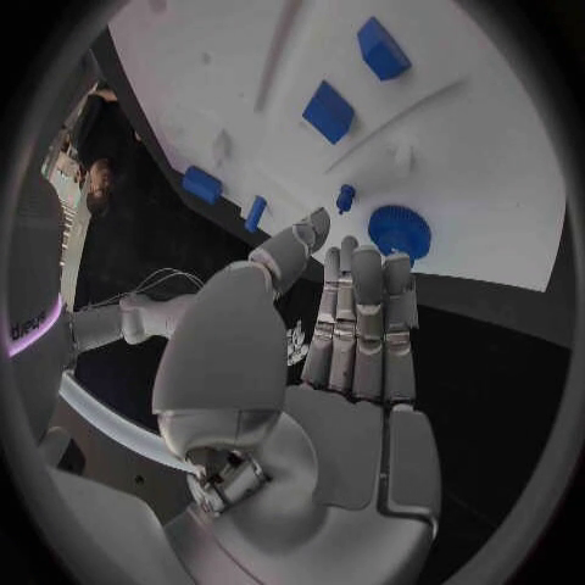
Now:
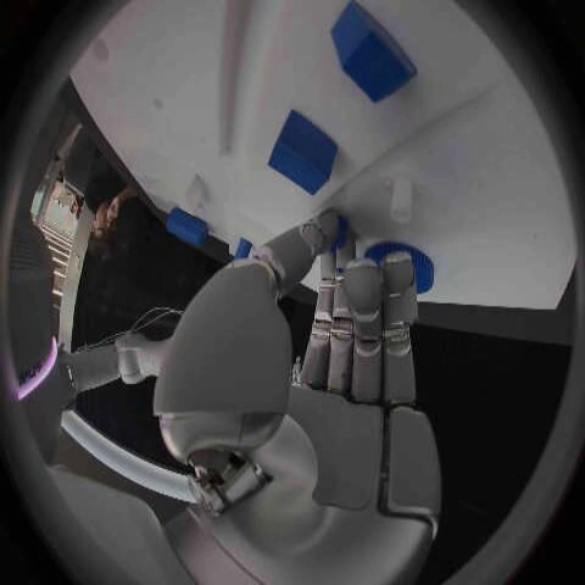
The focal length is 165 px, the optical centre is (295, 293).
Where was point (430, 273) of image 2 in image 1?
[428, 238]
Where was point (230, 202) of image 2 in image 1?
[252, 160]
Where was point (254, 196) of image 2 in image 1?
[276, 154]
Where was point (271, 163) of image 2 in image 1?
[304, 115]
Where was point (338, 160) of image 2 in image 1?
[354, 121]
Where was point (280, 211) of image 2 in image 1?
[298, 169]
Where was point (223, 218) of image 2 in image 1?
[240, 177]
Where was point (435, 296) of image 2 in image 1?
[433, 266]
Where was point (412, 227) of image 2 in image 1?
[412, 190]
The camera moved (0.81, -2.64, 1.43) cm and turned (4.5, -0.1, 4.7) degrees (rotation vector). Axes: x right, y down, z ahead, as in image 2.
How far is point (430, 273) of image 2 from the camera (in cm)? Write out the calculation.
Match in image 1: (428, 238)
Lens distortion: too large to triangulate
Depth ≈ 9.8 cm
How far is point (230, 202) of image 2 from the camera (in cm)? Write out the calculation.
Match in image 1: (252, 160)
Lens distortion: too large to triangulate
Depth ≈ 14.4 cm
